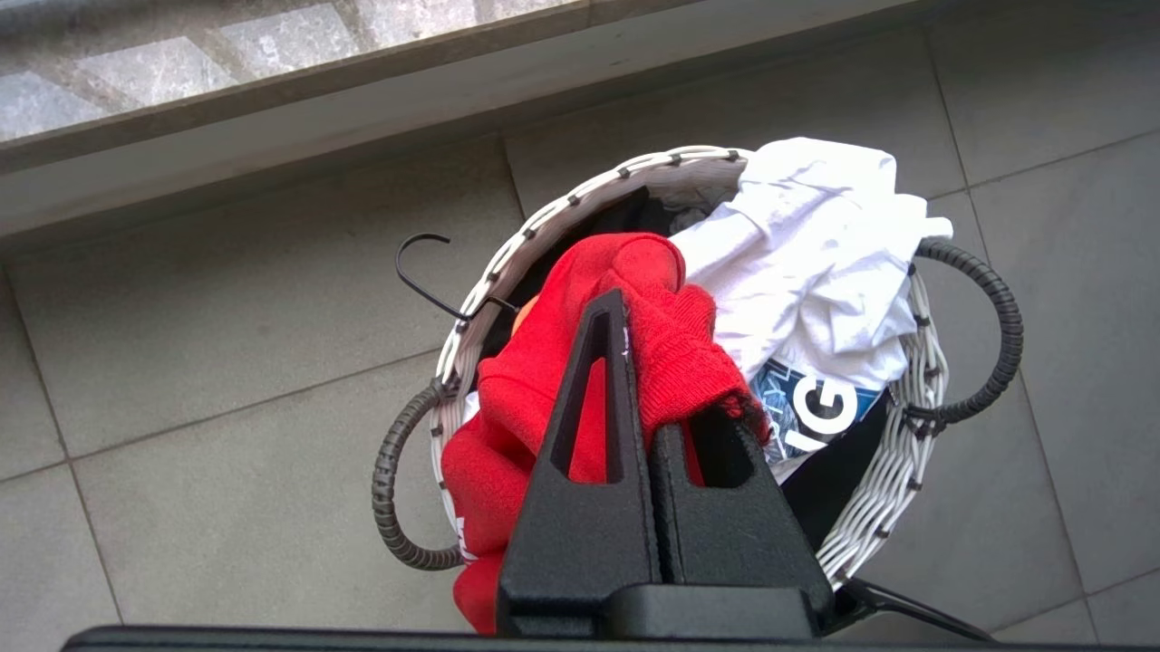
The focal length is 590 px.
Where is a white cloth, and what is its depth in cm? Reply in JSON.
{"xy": [799, 252], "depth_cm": 40.2}
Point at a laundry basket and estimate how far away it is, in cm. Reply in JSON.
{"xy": [699, 166], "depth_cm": 41.4}
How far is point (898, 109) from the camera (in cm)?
77.9
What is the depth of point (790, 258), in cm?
40.3
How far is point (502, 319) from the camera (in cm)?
43.4
